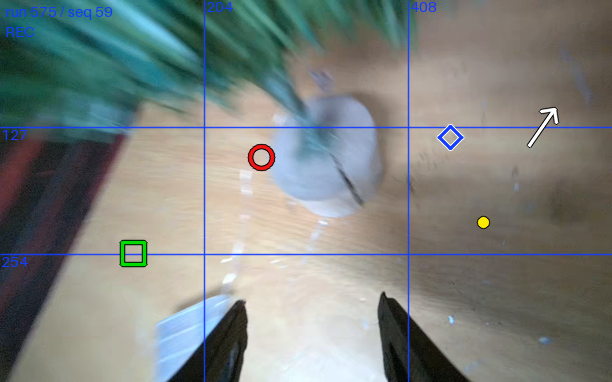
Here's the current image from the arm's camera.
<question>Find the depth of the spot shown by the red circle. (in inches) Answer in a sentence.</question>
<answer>The depth is 10.4 inches.</answer>
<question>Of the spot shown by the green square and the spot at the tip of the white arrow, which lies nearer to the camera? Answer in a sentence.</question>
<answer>The spot at the tip of the white arrow is in front.</answer>
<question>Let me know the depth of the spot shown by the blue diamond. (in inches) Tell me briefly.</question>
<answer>Depth: 7.3 inches.</answer>
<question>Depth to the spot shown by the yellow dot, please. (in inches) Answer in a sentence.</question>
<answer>The spot shown by the yellow dot sits about 6.2 inches away.</answer>
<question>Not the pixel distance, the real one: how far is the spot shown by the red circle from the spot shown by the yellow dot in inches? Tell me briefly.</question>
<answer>Roughly 8.8 inches in a straight line.</answer>
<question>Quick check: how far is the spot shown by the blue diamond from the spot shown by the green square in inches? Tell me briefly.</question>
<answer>About 16.1 inches, straight-line.</answer>
